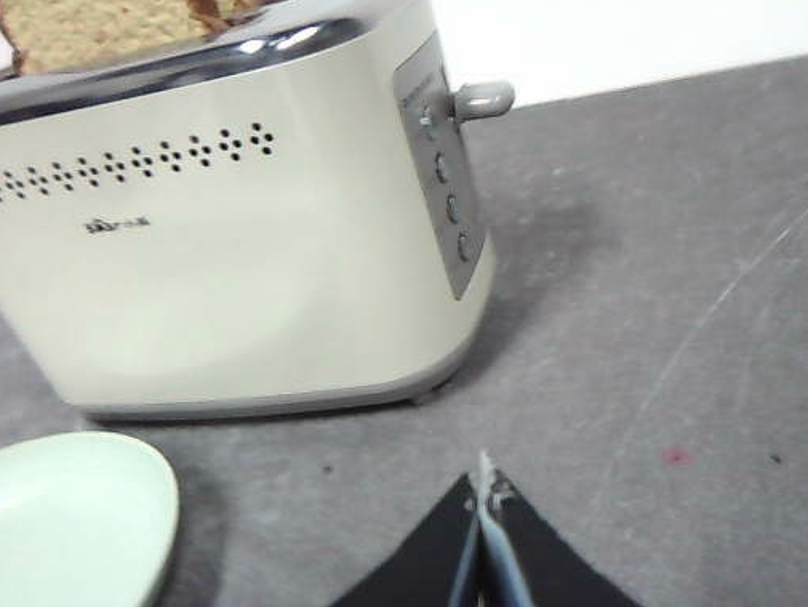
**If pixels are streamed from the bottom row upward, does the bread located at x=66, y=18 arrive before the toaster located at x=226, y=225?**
No.

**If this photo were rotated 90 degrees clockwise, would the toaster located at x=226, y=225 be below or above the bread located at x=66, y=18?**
Below.

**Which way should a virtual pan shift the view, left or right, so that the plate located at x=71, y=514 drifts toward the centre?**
Left.

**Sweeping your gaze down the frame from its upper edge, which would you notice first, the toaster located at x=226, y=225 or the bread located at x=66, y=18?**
The bread.

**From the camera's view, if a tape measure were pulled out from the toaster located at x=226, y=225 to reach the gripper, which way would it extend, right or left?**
Right.

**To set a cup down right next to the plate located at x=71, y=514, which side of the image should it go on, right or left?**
Left.

